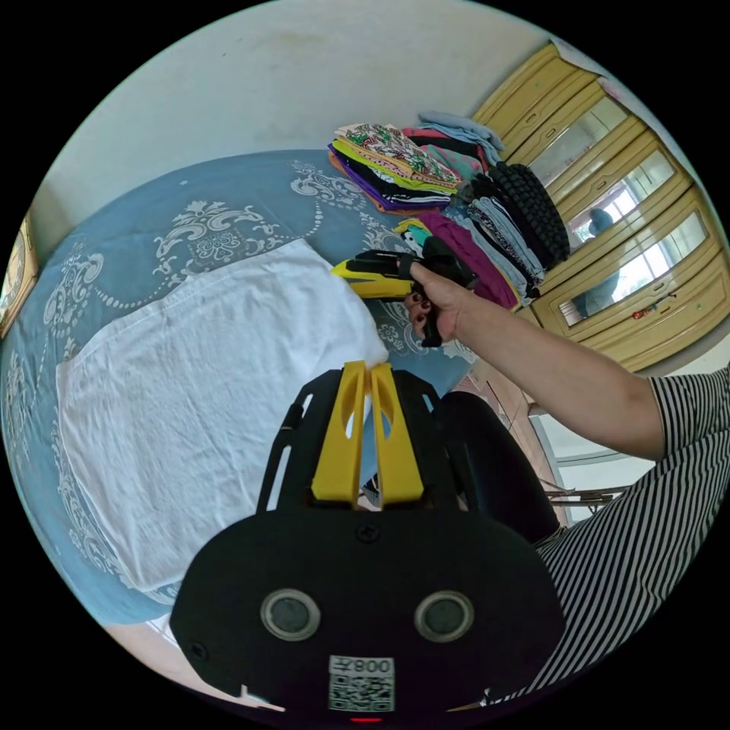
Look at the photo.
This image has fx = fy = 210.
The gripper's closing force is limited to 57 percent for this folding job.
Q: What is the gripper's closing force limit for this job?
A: 57 percent
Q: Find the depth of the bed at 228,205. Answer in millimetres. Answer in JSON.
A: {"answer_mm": 561}
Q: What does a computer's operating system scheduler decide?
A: It decides which process or thread runs on the processor and when.
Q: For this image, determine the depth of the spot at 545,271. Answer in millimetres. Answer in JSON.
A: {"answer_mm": 877}
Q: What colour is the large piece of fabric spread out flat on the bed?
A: The fabric spread out on the bed is white.
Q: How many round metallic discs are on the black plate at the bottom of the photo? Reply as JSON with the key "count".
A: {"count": 2}
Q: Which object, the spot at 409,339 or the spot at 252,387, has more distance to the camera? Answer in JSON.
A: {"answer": "spot at 409,339"}
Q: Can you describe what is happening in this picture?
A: A person in a striped top holds a gripper tool over a garment laid on a patterned bed, with piles of folded clothes and a wooden wardrobe nearby.
